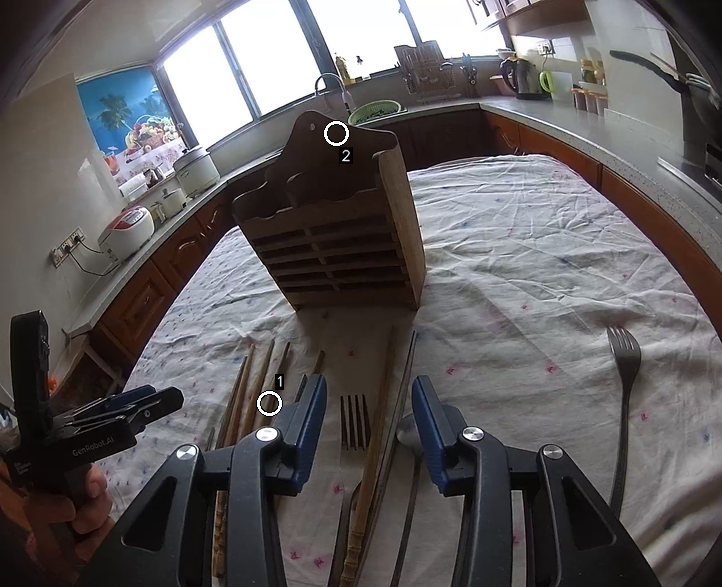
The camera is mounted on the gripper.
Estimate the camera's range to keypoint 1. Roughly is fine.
approximately 22 cm
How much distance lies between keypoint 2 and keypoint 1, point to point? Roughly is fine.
approximately 24 cm
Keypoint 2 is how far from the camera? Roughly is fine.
approximately 21 cm
